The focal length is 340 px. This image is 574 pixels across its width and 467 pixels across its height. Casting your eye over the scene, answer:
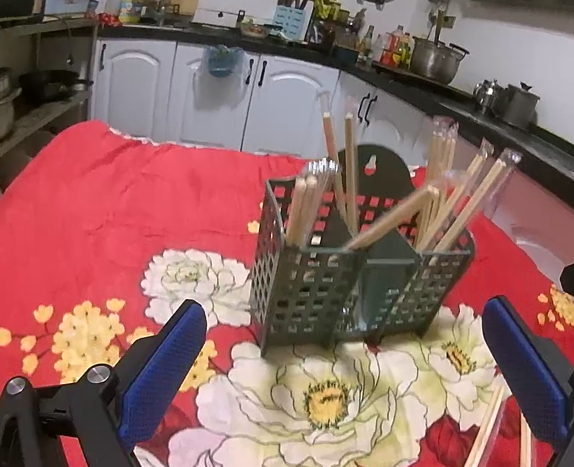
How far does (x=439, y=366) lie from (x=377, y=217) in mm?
155

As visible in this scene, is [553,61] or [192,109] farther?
[192,109]

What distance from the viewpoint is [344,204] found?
10.62 inches

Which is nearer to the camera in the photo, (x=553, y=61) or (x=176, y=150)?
(x=176, y=150)

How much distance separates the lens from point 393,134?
3.452 ft

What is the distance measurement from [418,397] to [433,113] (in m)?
0.785

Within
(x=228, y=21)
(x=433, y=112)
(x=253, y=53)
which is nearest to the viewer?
(x=433, y=112)

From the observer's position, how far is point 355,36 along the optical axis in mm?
1818

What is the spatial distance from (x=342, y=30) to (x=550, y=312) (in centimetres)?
198.8

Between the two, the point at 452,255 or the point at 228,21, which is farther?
the point at 228,21

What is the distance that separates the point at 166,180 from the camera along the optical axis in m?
0.460

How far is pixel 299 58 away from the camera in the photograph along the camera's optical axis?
148.5cm

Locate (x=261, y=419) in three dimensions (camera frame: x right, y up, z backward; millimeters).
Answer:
(-22, -131, -215)

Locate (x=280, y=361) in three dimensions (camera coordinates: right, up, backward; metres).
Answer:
(-0.007, -0.103, -0.261)

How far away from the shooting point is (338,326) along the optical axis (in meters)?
0.279

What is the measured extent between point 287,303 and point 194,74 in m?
1.514

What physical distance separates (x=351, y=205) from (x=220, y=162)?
0.343 meters

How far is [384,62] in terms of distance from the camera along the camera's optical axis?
1.657 meters

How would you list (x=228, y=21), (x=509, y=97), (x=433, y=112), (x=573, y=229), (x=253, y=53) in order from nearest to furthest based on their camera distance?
(x=573, y=229), (x=433, y=112), (x=509, y=97), (x=253, y=53), (x=228, y=21)

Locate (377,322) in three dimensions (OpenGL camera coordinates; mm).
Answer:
(80, -81, -293)

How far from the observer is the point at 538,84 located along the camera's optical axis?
95.2 cm

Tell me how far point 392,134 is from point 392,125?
1.46 inches

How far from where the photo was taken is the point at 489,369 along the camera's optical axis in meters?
0.276
